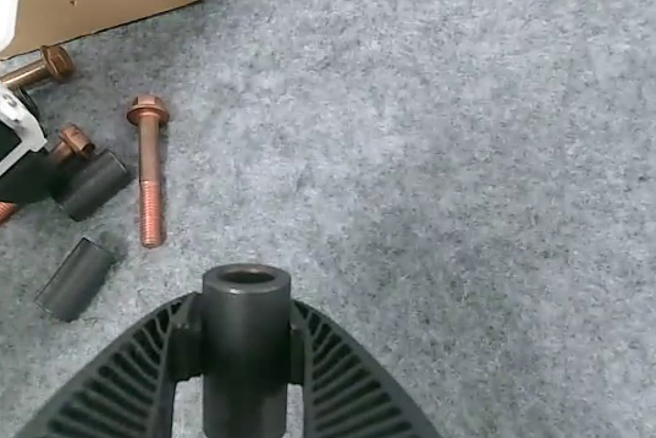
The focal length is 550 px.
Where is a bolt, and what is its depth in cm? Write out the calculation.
Position in the image: (147, 114)
Edge pixels: (148, 96), (148, 247)
Size in the image = 247 - 96 = 151 px
Real size ≈ 7.5 cm
Depth = focal length · real size / size in the image = 550 · 7.5 / 151 = 27.3 cm
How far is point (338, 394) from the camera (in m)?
0.098
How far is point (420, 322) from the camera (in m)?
0.226
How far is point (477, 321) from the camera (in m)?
0.224
